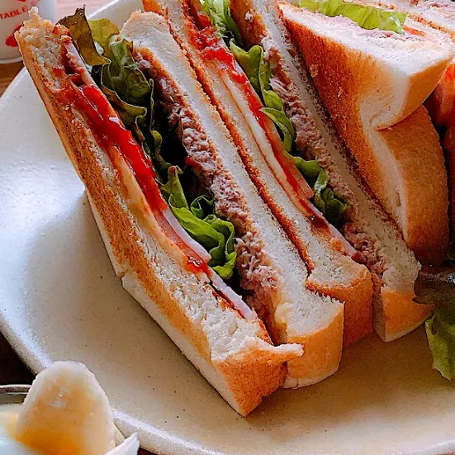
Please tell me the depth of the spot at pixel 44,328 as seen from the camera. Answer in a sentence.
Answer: From the viewpoint of this photo, the spot at pixel 44,328 is 0.372m away.
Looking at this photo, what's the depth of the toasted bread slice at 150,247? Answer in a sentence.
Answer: Judging by eye, the toasted bread slice at 150,247 is 0.382m from the camera.
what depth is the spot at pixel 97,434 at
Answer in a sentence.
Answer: Along the camera's viewing axis, the spot at pixel 97,434 is 0.308m out.
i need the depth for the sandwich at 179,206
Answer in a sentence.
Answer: The estimated depth of the sandwich at 179,206 from the camera is 0.399m.
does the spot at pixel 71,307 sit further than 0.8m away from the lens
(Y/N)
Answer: N.
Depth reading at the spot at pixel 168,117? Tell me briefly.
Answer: The depth of the spot at pixel 168,117 is 0.412m.
